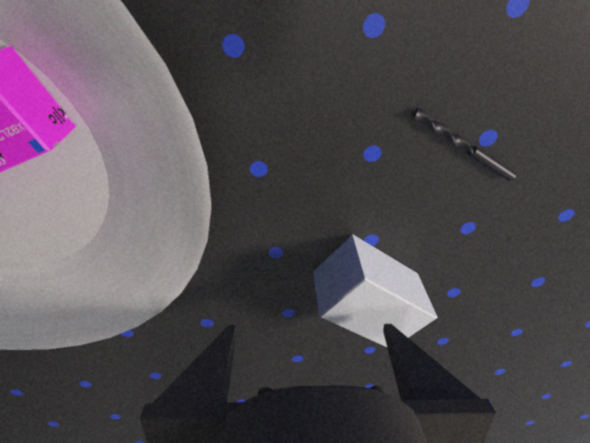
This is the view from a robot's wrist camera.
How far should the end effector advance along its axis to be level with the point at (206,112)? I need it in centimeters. ~2.1 cm
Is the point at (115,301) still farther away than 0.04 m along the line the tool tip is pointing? No
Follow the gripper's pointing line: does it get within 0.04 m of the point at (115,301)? No
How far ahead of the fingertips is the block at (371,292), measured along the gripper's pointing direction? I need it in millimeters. ~5 mm
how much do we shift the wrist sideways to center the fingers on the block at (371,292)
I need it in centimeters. Right: 2.7 cm
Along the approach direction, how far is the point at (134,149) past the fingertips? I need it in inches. ~0.4 in
